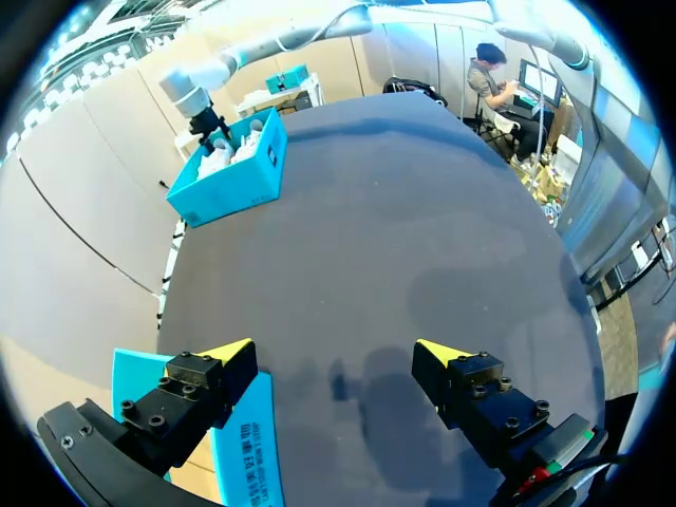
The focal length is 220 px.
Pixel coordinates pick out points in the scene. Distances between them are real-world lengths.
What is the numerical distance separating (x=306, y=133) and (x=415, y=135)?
0.387 meters

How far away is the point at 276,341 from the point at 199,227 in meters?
0.444

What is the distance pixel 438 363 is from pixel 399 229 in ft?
1.163

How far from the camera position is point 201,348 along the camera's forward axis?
366 millimetres

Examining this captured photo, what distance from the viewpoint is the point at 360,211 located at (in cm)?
45.8

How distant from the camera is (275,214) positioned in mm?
513

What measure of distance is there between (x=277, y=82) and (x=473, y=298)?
2.067 meters

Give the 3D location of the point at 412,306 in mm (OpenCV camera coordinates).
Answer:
(120, 75, 332)

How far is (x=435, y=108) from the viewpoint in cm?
68.3

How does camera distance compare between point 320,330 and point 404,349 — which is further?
point 320,330

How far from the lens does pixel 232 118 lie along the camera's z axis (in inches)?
82.16

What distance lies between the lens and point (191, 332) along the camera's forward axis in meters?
0.390

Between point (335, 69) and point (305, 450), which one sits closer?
point (305, 450)

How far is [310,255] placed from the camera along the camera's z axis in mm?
427

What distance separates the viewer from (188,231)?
0.578 meters

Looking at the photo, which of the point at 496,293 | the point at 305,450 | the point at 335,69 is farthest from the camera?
the point at 335,69

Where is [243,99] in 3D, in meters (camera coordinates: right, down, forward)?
(-1.074, -1.853, 1.950)

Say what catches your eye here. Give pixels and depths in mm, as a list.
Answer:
- matte dark grey tabletop (423, 211): 425 mm
